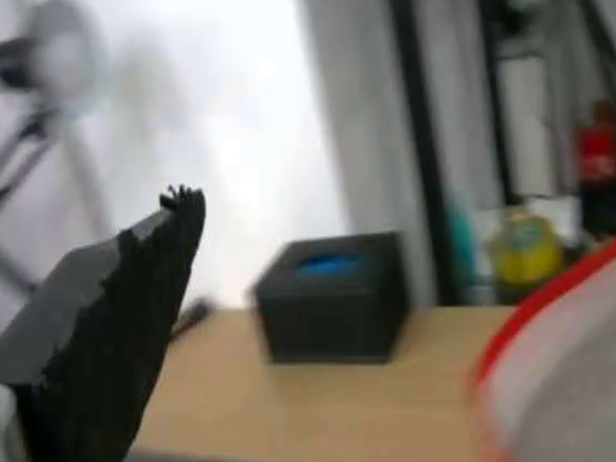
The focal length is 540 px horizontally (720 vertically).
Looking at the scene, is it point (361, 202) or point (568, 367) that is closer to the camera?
point (568, 367)

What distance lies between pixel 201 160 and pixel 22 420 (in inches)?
34.93

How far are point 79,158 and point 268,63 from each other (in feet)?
1.566

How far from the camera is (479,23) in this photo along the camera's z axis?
127.3 centimetres

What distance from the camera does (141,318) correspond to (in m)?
0.101

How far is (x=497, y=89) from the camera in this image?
1320 millimetres

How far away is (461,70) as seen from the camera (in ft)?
4.467

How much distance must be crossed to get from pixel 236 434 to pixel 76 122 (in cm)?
59.8

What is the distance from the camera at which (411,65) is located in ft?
2.686

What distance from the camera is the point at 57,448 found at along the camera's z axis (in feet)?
0.266

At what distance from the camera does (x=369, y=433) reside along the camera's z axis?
64.4 cm

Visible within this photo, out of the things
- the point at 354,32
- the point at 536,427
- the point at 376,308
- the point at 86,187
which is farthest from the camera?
the point at 86,187

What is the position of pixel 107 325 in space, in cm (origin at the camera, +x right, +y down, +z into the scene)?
(-3.1, 1.1, 9.2)

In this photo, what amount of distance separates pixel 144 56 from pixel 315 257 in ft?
1.275

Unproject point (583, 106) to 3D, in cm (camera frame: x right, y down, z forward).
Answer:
(144.2, -48.6, 265.0)

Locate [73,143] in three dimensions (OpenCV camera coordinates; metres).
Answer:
(-0.435, -0.123, 1.088)

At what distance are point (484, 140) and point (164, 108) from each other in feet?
3.081

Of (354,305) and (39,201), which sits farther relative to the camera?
(39,201)

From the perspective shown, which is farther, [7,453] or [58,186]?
[58,186]

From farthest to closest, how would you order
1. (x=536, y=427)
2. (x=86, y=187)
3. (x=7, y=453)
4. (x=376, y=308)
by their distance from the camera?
(x=86, y=187) > (x=376, y=308) > (x=536, y=427) > (x=7, y=453)

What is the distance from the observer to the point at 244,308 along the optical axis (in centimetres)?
101.2

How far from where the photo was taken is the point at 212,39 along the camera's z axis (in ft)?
2.785

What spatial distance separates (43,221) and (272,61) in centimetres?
61.8
